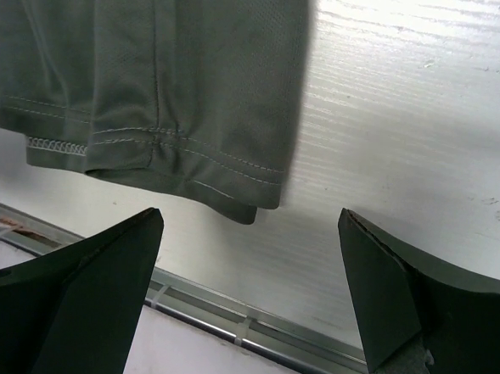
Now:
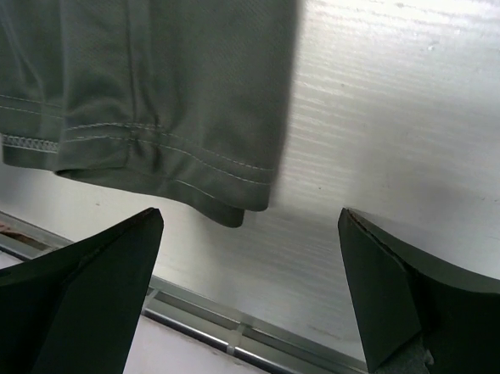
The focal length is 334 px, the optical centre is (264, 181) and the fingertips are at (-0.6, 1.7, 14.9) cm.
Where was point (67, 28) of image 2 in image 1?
[100, 41]
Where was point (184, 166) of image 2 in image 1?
[202, 168]
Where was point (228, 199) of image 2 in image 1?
[242, 198]
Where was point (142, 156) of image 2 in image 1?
[163, 158]
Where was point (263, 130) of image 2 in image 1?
[277, 136]
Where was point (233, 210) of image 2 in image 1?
[247, 208]
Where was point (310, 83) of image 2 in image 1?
[319, 94]
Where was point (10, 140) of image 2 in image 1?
[35, 142]
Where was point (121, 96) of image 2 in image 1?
[146, 103]
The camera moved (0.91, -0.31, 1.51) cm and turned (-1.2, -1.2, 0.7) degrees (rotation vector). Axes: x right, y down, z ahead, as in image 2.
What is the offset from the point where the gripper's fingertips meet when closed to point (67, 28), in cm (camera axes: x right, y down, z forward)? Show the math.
Match in image 1: (100, 41)
Lens distortion: small
Without the rotation = (100, 41) rotated by (1.2, 1.2, -0.7) degrees = (105, 36)
Disparity in x = 105 − 67 = 38 px
Pixels from centre = 105 − 264 = -159 px
Depth = (focal length × move right − pixels from centre × move ahead) / disparity = (334 × 0.91 − (-159) × 1.51) / 38 = (303.94 − (-240.09)) / 38 = 544.03 / 38 = 14.3 cm
Right of the camera ≈ -8.6 cm
Down from the camera ≈ -6.7 cm
From the fingertips = (right, down, depth) − fingertips = (-8.6, -6.7, 14.3) − (-0.6, 1.7, 14.9) = (-8.0, -8.4, -0.6) cm
Between the fingers? no
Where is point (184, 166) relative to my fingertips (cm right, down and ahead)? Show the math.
Match in image 1: (202, 168)
Lens distortion: small
Without the rotation = (202, 168) rotated by (1.2, 1.2, -0.7) degrees = (209, 162)
Disparity in x = 209 − 184 = 25 px
Pixels from centre = 209 − 264 = -55 px
Depth = (focal length × move right − pixels from centre × move ahead) / disparity = (334 × 0.91 − (-55) × 1.51) / 25 = (303.94 − (-83.05)) / 25 = 386.99 / 25 = 15.5 cm
Right of the camera = (x − centre x) × depth / focal length = (184 − 264) × 15.5 / 334 = -3.7 cm
Down from the camera = (y − centre y) × depth / focal length = (166 − 181) × 15.5 / 334 = -0.7 cm
From the fingertips = (right, down, depth) − fingertips = (-3.7, -0.7, 15.5) − (-0.6, 1.7, 14.9) = (-3.1, -2.4, 0.6) cm
Between the fingers? no
